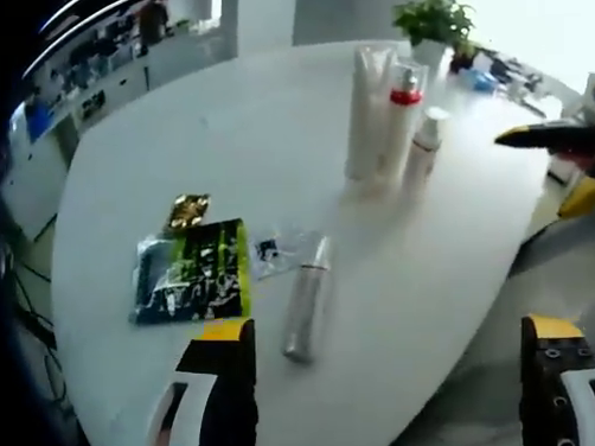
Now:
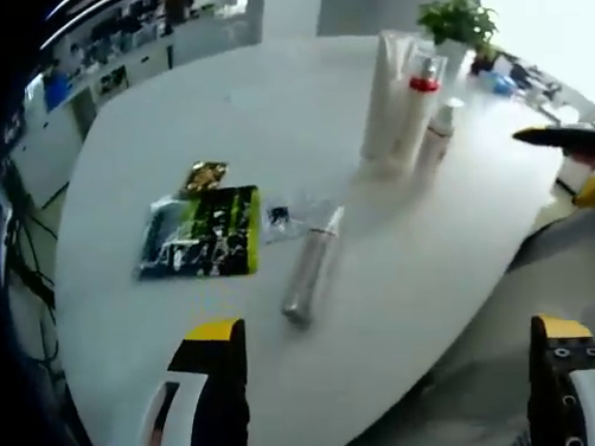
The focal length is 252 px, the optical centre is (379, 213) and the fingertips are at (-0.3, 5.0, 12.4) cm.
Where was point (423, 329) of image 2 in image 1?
[426, 351]
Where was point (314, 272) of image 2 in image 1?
[310, 310]
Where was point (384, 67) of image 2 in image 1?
[362, 81]
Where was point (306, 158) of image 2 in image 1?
[289, 182]
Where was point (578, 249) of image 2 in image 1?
[576, 250]
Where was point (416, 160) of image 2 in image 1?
[403, 175]
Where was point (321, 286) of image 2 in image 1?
[318, 323]
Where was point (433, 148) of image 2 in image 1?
[420, 163]
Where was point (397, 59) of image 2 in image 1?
[376, 73]
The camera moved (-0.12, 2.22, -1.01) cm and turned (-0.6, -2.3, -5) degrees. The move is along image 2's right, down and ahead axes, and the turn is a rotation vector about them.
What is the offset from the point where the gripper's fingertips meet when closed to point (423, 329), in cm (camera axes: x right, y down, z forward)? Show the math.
Same point in image 1: (426, 351)
Lens distortion: too large to triangulate
Depth by eye ≈ 20.7 cm
Right of the camera ≈ 4.0 cm
Down from the camera ≈ 10.4 cm
Offset = (right, down, depth) - fingertips = (4.0, 10.4, 20.7) - (-0.3, 5.0, 12.4) = (4.3, 5.4, 8.3) cm
Between the fingers? no
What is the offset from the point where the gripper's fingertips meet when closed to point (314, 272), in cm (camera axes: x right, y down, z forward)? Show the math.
Same point in image 1: (310, 310)
Lens distortion: too large to triangulate
Depth by eye ≈ 19.7 cm
Right of the camera ≈ -5.3 cm
Down from the camera ≈ 4.8 cm
Offset = (right, down, depth) - fingertips = (-5.3, 4.8, 19.7) - (-0.3, 5.0, 12.4) = (-5.0, -0.2, 7.3) cm
Between the fingers? no
